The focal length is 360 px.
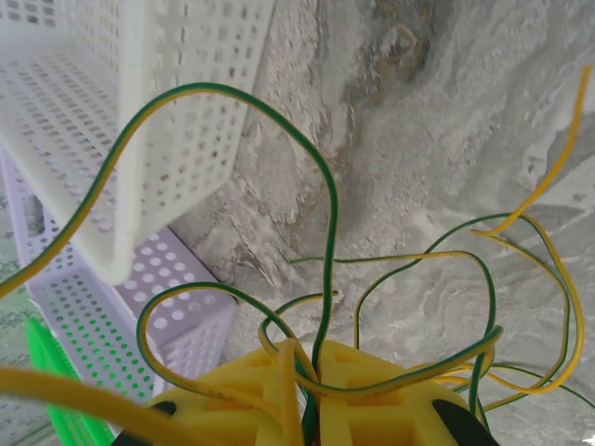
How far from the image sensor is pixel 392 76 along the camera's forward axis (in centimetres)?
17.5

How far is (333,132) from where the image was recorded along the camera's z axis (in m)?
0.206

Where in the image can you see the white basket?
[102, 242]

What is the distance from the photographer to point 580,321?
152 millimetres

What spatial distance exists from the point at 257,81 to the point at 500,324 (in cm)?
19.6

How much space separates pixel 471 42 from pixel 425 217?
0.081 m

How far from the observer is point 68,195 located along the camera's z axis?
24.6 centimetres

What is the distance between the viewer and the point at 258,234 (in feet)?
0.900

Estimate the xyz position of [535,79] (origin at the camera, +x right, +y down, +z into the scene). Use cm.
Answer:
(9.2, -5.6, 13.9)

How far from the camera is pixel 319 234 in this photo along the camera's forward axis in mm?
235

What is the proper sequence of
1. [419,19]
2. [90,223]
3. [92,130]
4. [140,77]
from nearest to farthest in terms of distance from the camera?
[140,77]
[419,19]
[90,223]
[92,130]

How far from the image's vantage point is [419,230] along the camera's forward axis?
7.42 inches

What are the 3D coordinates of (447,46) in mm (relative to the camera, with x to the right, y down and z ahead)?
(64, -77, 156)

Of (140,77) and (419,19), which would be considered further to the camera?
(419,19)

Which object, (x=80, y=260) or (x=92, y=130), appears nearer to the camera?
(x=92, y=130)

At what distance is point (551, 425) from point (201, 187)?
22.9 centimetres

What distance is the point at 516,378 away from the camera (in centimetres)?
17.6

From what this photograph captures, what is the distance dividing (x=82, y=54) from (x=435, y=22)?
0.353 meters

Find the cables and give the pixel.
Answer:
(325,279)
